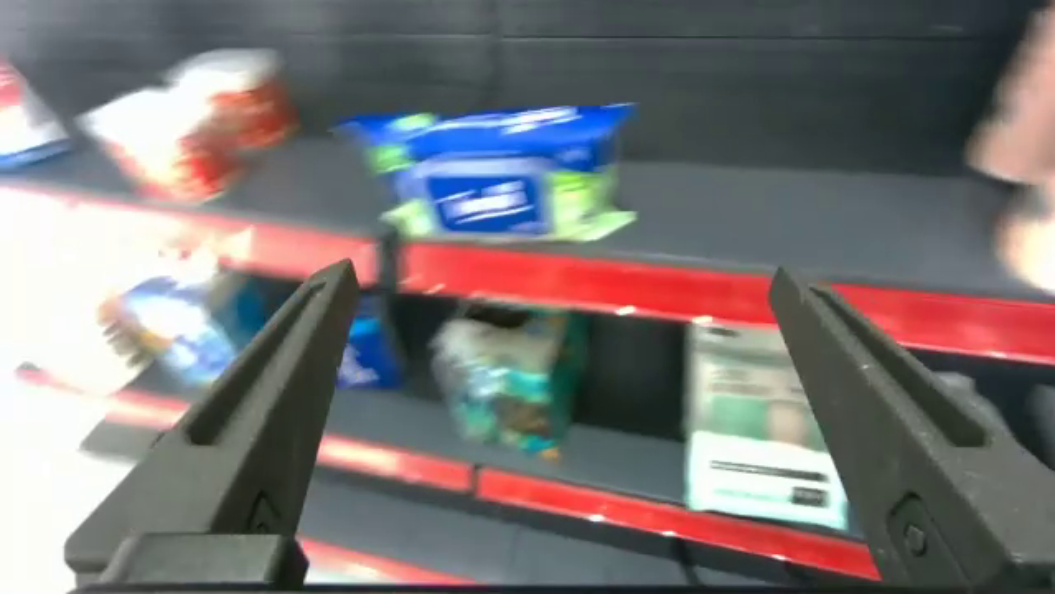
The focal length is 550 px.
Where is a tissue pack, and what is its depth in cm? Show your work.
Position in the image: (497, 174)
Endpoints: (485, 112), (490, 237)
Size in pixels = √((490 − 485)² + (237 − 112)²) = 125 px
Real size ≈ 9.3 cm
Distance = focal length × real size / size in pixels = 550 × 9.3 / 125 = 40.9 cm
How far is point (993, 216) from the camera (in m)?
0.415
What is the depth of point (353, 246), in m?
0.452
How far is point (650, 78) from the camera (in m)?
0.597
